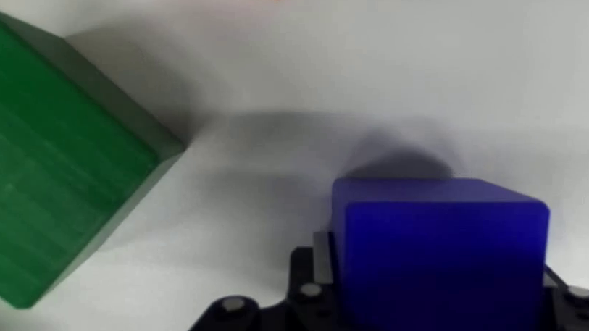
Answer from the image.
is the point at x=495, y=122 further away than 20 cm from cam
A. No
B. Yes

A. No

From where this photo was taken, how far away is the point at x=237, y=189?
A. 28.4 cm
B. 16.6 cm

B. 16.6 cm

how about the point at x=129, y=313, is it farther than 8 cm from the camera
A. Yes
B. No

A. Yes

